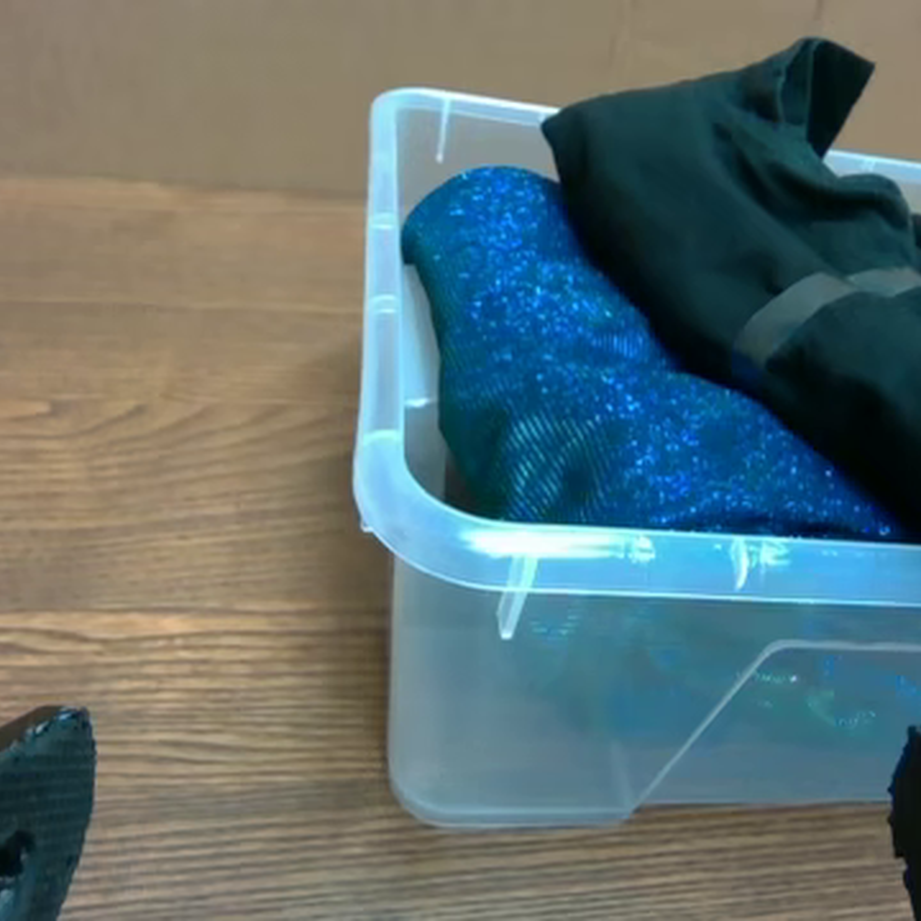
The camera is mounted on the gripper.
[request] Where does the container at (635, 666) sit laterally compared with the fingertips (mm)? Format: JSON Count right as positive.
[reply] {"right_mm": 34}
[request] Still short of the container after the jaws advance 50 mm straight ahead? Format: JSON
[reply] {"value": true}
